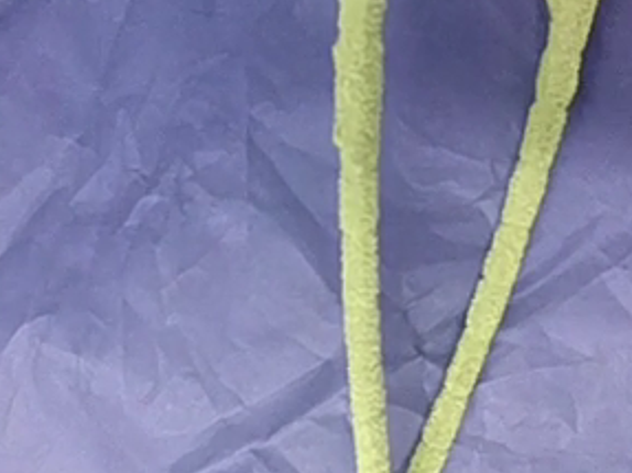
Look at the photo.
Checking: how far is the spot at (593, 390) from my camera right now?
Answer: Around 16.7cm
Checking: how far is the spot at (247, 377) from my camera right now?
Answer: Around 18.1cm
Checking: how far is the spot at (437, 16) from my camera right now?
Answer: Around 15.5cm
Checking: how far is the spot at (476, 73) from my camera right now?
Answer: Around 15.6cm
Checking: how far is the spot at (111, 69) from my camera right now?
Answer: Around 17.1cm
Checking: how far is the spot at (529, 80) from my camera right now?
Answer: Around 15.4cm
